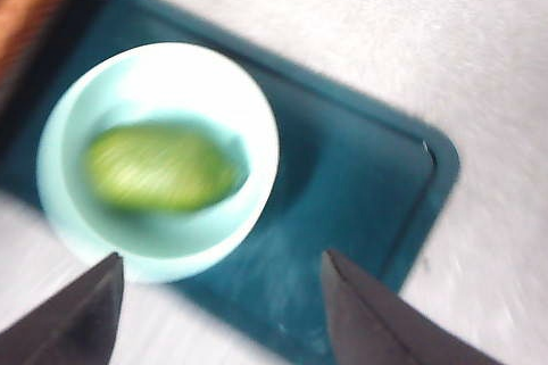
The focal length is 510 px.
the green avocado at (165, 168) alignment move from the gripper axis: 2.9 centimeters left; 3.4 centimeters down
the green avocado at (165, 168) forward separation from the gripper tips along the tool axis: 13.6 centimeters
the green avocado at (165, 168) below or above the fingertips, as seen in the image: above
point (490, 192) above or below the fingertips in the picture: above
